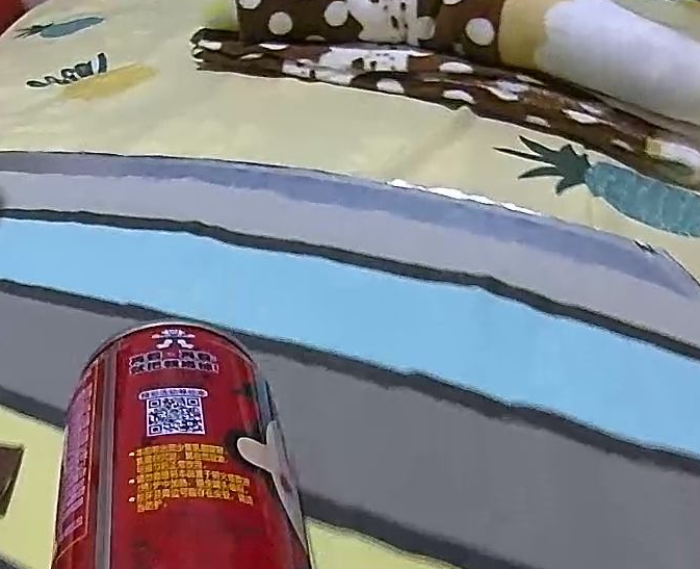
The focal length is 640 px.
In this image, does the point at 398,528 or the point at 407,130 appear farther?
the point at 407,130

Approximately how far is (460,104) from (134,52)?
1.325ft

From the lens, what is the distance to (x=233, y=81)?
1.974 feet

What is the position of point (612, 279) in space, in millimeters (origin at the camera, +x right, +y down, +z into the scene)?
(102, -7, 236)

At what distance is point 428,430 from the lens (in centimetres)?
17.8

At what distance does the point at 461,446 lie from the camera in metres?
0.174

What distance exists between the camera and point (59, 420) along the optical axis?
0.595 feet

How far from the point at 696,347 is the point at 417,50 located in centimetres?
43.0

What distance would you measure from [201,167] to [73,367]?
141 mm

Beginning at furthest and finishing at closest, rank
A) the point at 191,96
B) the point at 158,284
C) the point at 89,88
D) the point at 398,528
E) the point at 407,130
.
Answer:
the point at 89,88, the point at 191,96, the point at 407,130, the point at 158,284, the point at 398,528

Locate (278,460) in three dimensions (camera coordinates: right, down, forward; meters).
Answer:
(-0.013, 0.032, 0.115)

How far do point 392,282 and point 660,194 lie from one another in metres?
0.315

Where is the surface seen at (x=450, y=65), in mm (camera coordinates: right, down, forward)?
(98, -197, 549)

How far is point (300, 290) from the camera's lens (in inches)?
8.99

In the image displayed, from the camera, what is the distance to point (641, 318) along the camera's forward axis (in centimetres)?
21.9

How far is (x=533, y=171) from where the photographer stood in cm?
45.8

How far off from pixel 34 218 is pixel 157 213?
0.214 ft

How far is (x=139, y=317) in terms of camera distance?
22.0cm

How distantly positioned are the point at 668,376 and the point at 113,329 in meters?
0.193

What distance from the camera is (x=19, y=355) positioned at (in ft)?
0.677

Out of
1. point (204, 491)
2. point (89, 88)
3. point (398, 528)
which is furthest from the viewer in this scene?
point (89, 88)

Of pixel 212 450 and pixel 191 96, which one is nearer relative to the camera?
pixel 212 450
